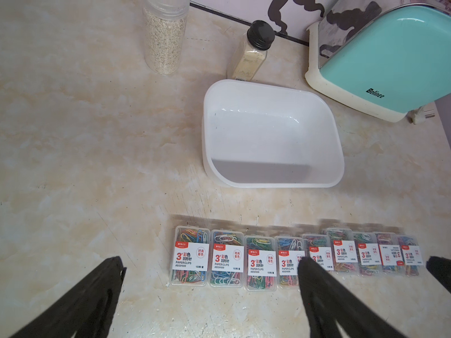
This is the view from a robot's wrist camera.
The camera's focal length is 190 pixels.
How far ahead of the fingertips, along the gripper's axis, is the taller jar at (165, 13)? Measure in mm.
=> Approx. 238 mm
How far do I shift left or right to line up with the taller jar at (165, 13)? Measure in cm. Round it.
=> 5 cm left
